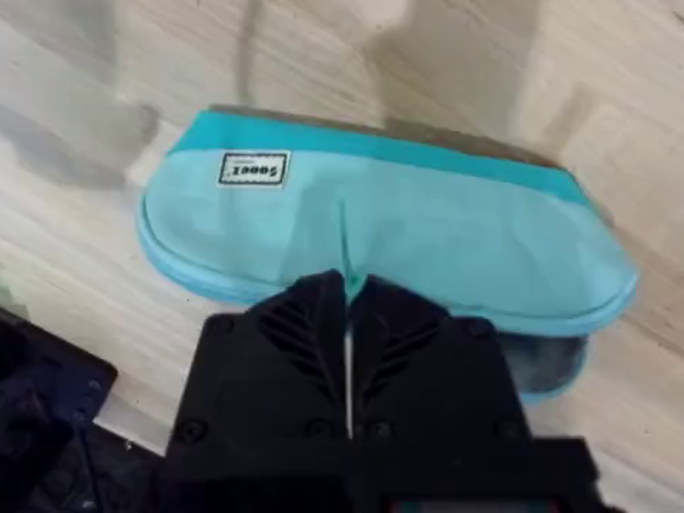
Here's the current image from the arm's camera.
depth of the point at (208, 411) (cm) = 13.6
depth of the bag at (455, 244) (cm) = 22.0
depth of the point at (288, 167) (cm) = 24.2
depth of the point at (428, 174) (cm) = 23.7
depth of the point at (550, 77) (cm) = 25.3
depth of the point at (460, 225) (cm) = 22.3
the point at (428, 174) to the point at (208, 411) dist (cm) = 14.7
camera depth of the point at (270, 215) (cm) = 22.8
